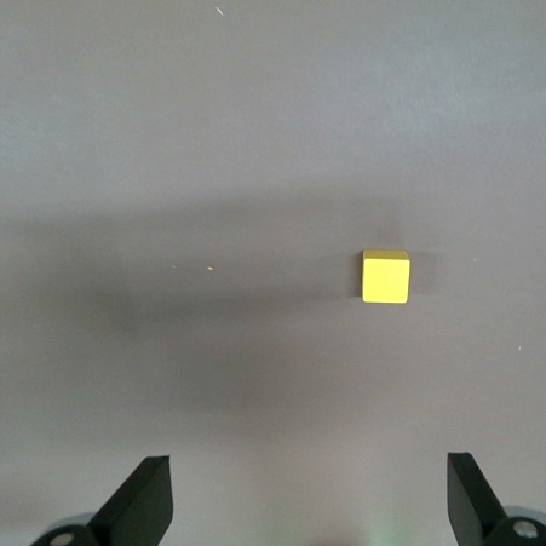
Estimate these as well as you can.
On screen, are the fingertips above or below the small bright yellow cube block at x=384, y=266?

below

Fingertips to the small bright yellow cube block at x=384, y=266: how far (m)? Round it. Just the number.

0.36

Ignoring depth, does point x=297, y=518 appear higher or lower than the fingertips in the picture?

lower

